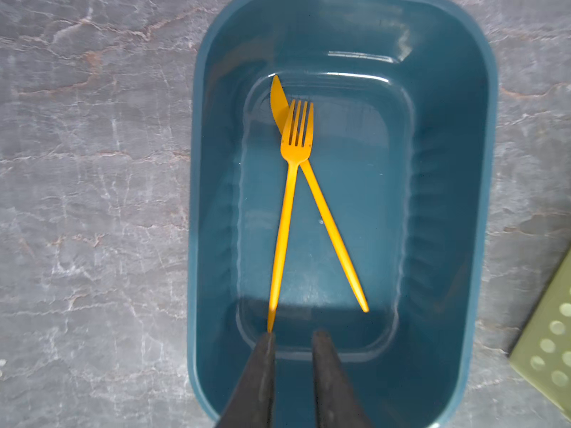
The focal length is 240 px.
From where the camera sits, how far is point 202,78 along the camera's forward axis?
12.9 cm

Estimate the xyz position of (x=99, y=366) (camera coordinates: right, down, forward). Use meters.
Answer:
(-0.162, 0.125, 0.215)

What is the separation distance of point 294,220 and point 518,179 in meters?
0.188

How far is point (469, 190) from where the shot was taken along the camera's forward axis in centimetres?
13.9

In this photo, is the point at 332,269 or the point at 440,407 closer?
the point at 440,407

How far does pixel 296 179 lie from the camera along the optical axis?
19.1 centimetres

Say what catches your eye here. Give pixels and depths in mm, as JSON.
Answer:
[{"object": "orange fork", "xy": [291, 207], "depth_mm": 194}, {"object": "dark blue bin", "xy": [198, 185], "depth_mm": 134}]

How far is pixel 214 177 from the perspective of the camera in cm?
15.4

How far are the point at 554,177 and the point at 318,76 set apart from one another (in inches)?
8.25

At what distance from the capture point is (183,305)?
0.209m

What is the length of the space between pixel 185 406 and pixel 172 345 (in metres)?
0.054

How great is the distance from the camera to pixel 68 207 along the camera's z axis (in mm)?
204

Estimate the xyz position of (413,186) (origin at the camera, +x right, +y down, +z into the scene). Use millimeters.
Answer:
(100, -20, 187)

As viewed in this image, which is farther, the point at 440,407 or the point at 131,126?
the point at 131,126

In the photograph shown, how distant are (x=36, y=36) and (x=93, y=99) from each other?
63 millimetres

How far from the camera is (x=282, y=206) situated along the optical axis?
195mm

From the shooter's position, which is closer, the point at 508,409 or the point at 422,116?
the point at 422,116

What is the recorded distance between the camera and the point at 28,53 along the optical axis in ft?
0.637
